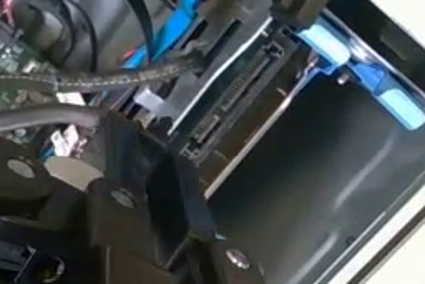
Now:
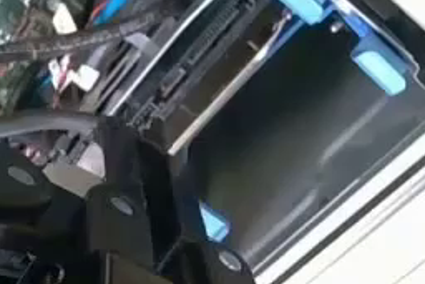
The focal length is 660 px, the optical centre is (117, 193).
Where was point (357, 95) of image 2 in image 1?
[364, 142]
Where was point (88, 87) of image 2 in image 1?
hidden
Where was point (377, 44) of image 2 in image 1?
[395, 84]
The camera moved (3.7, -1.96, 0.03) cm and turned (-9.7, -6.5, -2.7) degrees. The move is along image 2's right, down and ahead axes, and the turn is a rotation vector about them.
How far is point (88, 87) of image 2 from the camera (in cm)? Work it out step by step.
In image 1: hidden, so can't triangulate
Estimated depth ≈ 28.9 cm
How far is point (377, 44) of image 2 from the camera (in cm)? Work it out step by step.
In image 1: (395, 84)
Lens distortion: small
Corrected for the turn = (395, 84) rotated by (9.7, 6.5, 2.7) degrees = (511, -29)
Shift in x = 511 − 377 = 134 px
Pixels from centre = 511 − 117 = 394 px
Depth = (focal length × move right − pixels from centre × move ahead) / shift = (660 × 3.7 − 394 × 0.03) / 134 = (2442 − 11.82) / 134 = 2430.18 / 134 = 18.1 cm
